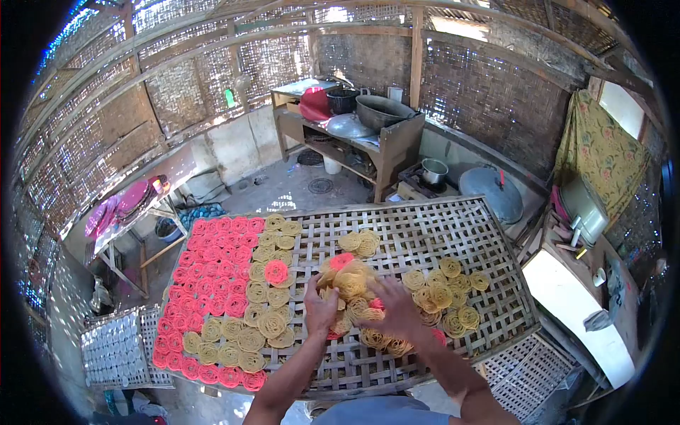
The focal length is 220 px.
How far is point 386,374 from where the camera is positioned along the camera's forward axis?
0.38 m

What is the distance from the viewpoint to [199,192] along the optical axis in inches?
72.72

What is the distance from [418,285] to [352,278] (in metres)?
0.19

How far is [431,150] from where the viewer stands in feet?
5.03

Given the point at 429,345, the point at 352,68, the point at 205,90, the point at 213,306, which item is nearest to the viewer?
the point at 429,345

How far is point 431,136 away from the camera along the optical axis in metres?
1.51

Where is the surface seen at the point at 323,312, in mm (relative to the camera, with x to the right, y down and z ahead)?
(-38, 218, 422)

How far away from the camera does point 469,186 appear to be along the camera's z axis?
0.99m

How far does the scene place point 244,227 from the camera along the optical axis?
692 millimetres

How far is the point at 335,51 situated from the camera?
172.7 cm

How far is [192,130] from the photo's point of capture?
5.320ft

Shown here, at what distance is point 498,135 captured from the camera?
3.771ft

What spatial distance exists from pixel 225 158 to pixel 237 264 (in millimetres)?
1810

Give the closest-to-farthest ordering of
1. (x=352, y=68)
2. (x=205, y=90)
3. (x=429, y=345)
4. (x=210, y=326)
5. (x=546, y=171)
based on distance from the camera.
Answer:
1. (x=429, y=345)
2. (x=210, y=326)
3. (x=546, y=171)
4. (x=205, y=90)
5. (x=352, y=68)

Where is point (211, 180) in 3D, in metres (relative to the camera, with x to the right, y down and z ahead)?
(-1.316, -0.292, 1.910)

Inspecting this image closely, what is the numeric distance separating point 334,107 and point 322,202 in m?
0.86

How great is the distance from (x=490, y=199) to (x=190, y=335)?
1.32m

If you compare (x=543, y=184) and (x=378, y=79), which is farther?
(x=378, y=79)

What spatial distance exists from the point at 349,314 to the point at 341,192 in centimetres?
166.4

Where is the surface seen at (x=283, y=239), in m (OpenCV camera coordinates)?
(-0.180, 0.092, 0.657)

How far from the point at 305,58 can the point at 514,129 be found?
207.0 cm

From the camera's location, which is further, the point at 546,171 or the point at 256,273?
the point at 546,171

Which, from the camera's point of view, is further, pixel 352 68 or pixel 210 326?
pixel 352 68
